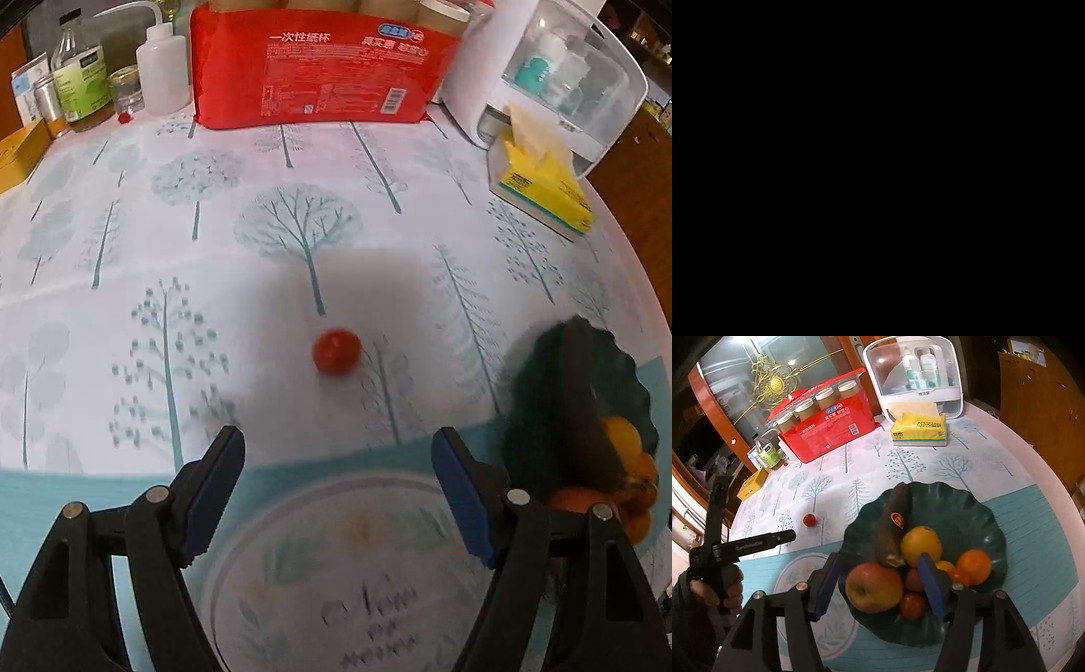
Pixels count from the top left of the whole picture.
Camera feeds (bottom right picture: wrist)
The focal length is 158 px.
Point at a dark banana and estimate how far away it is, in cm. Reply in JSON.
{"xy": [894, 525], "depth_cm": 21.1}
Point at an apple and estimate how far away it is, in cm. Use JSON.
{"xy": [873, 588], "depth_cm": 15.3}
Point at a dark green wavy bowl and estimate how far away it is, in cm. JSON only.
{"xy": [974, 503], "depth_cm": 20.9}
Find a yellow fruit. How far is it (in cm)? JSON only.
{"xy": [921, 544], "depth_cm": 17.2}
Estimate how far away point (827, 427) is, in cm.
40.2
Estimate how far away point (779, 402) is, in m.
0.434
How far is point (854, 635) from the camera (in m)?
0.177
